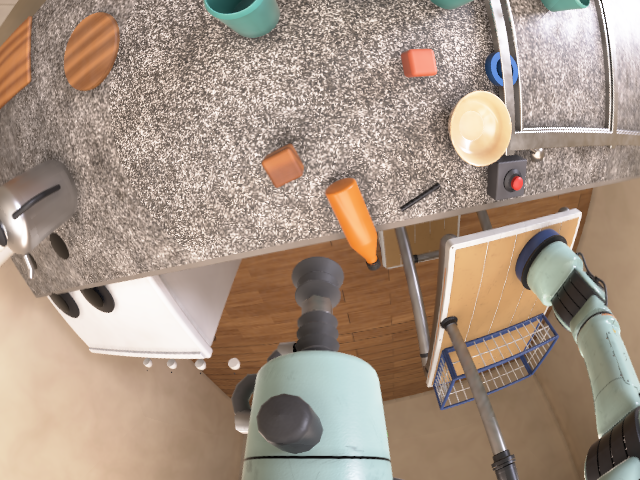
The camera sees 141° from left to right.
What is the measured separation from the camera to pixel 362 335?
214.6 cm

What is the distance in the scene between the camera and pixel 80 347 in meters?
1.143

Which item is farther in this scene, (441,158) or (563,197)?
(563,197)

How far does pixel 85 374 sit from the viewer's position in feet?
3.613

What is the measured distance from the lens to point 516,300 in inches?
24.19

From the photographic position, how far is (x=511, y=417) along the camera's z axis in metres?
2.137

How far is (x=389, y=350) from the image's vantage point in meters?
2.294

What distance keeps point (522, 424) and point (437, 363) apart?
3.140 m

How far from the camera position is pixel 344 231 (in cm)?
51.2

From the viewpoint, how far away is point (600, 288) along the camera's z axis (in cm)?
31.1

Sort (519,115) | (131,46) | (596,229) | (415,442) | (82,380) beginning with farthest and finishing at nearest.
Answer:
(415,442)
(596,229)
(82,380)
(519,115)
(131,46)

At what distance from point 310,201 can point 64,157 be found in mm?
678

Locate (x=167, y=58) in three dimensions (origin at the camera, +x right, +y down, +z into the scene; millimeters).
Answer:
(-293, -349, 354)

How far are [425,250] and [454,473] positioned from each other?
2.792 m

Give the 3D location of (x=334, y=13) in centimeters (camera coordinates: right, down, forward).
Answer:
(2.5, -39.5, 33.3)

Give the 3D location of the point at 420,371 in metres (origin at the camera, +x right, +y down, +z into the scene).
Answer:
(1.153, 1.508, 2.577)

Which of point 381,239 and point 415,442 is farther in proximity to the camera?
point 415,442

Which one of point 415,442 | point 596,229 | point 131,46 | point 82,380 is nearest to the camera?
point 131,46

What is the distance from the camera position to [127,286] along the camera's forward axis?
69.0 cm

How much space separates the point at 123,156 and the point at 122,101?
0.126m

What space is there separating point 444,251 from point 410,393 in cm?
321.9

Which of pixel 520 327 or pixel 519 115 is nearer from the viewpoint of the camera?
pixel 519 115

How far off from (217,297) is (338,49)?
103.5cm
